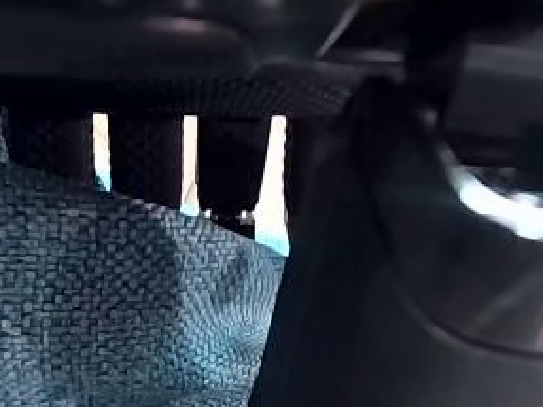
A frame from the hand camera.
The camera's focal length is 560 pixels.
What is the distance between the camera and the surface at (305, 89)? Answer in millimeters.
65 millimeters.
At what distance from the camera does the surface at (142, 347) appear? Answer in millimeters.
73 millimeters.
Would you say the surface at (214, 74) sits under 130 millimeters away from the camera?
Yes.
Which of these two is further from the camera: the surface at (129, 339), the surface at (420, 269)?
The surface at (129, 339).
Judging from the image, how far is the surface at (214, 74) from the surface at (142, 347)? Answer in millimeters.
37 millimeters.
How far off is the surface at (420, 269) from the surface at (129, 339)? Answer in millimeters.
40 millimeters.
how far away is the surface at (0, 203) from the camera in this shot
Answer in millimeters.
64 millimeters.
